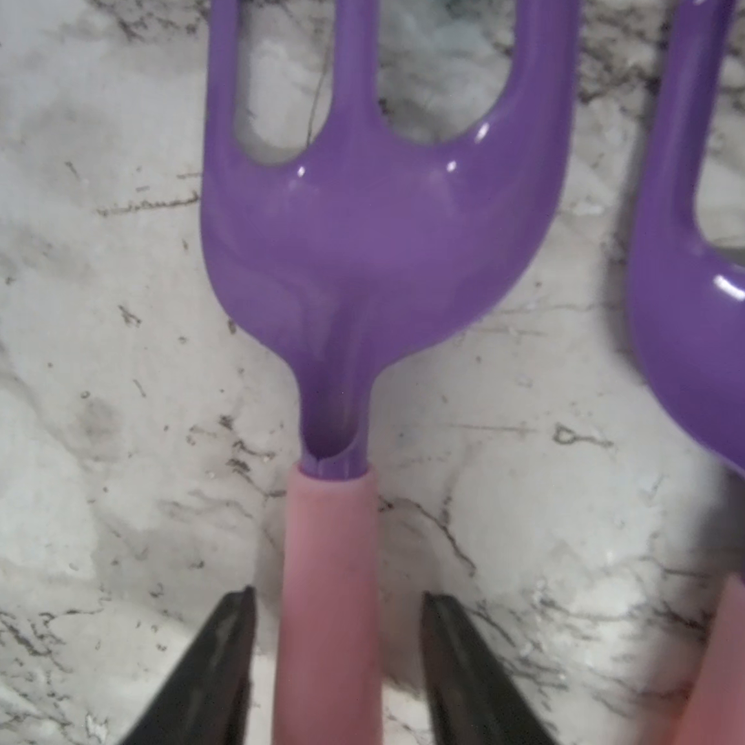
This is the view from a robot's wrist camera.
The sideways and vertical offset from the gripper's axis to the purple fork at (379, 251) is 0.9 centimetres right and 6.8 centimetres up.
